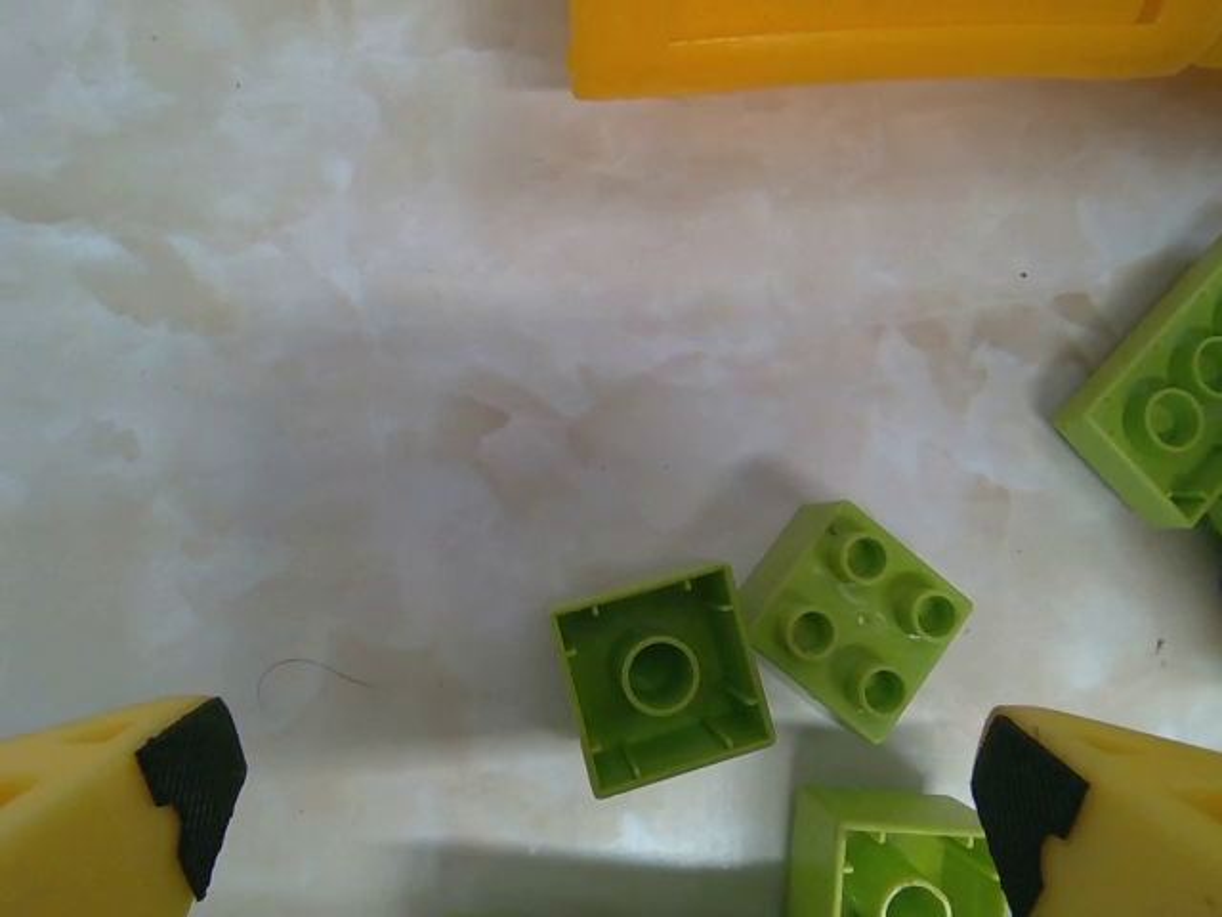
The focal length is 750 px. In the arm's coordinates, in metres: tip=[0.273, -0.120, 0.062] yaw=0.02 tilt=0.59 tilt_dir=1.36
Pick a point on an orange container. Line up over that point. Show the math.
Orange container: at (869, 48)
Where the gripper would land: (571, 687)
Error right in the picture ≈ 0.048 m
Error up in the picture ≈ 0.110 m
Picture right, in the arm's axes = (cos(yaw), sin(yaw)) = (cos(0.02), sin(0.02)) = (1.000, 0.020)
Picture up, in the arm's axes = (-sin(yaw), cos(yaw)) = (-0.020, 1.000)
Move = error right · picture right + error up · picture up = 0.048 · (1.000, 0.020) + 0.110 · (-0.020, 1.000) = (0.046, 0.111) m
Target = tip + move = (0.273, -0.120) + (0.046, 0.111) = (0.319, -0.009) m
Distance to move = √(0.046² + 0.111²) = 0.120 m
Lined up already (within 0.02 m)? 0.120 ≥ 0.02, so no
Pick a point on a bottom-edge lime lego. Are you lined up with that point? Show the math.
Bottom-edge lime lego: at (894, 864)
Where the gripper would land: (571, 687)
Error right in the picture ≈ 0.058 m
Error up in the picture ≈ -0.031 m
Picture right, in the arm's axes = (cos(yaw), sin(yaw)) = (cos(0.02), sin(0.02)) = (1.000, 0.020)
Picture up, in the arm's axes = (-sin(yaw), cos(yaw)) = (-0.020, 1.000)
Move = error right · picture right + error up · picture up = 0.058 · (1.000, 0.020) + (-0.031) · (-0.020, 1.000) = (0.059, -0.030) m
Target = tip + move = (0.273, -0.120) + (0.059, -0.030) = (0.332, -0.150) m
Distance to move = √(0.059² + (-0.030)²) = 0.066 m
Lined up (within 0.02 m)? 0.066 ≥ 0.02, so no
